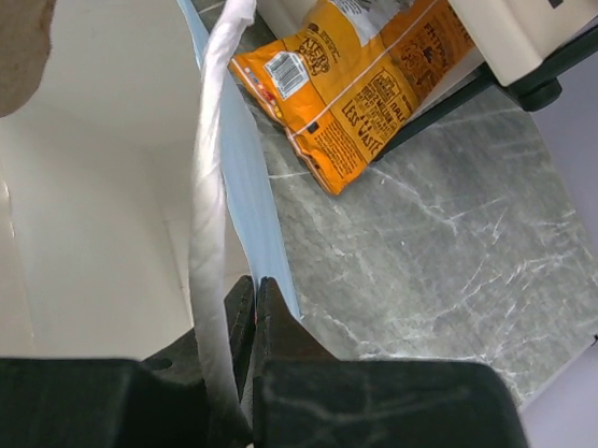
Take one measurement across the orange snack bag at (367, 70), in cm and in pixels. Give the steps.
Physical size ~ 15.2 cm
Edges: (317, 4), (406, 120)
Apparent size = sqrt((406 - 317)**2 + (120 - 4)**2) = 146 px
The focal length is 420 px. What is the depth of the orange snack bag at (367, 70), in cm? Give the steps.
Depth = focal length * physical size / apparent size = 420 * 15.2 / 146 = 43.7 cm
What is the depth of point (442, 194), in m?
0.53
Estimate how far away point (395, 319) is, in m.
0.49
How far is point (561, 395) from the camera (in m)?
0.57
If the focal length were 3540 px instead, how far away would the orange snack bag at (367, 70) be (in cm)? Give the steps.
Depth = focal length * physical size / apparent size = 3540 * 15.2 / 146 = 368.5 cm
